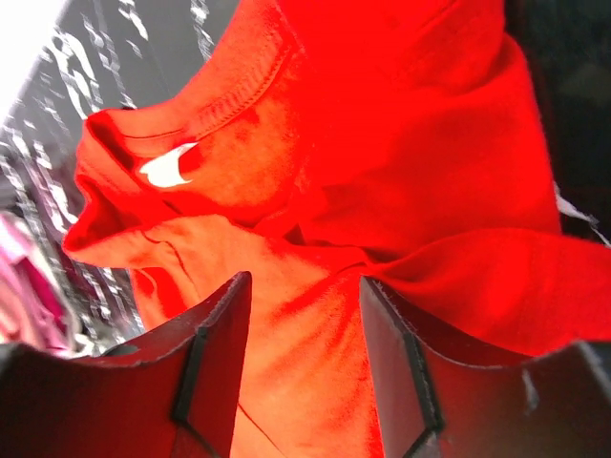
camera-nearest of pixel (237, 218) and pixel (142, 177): pixel (237, 218)
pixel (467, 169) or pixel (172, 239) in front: pixel (467, 169)
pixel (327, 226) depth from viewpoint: 0.142 meters
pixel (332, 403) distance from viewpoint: 0.172 meters
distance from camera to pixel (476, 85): 0.104 meters
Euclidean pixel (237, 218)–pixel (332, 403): 0.097 meters
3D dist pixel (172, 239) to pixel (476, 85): 0.168 meters
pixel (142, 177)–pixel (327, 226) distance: 0.120 meters
